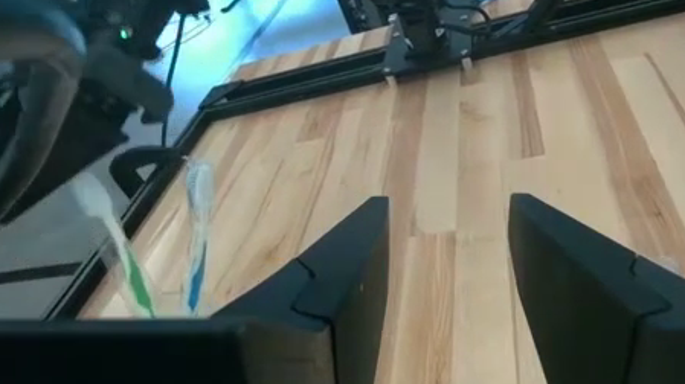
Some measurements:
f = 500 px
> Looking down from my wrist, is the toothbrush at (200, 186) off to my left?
Yes
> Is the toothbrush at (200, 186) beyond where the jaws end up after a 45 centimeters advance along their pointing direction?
No
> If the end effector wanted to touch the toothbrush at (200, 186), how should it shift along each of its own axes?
Left: 15.5 centimeters / down: 10.3 centimeters / forward: 20.8 centimeters
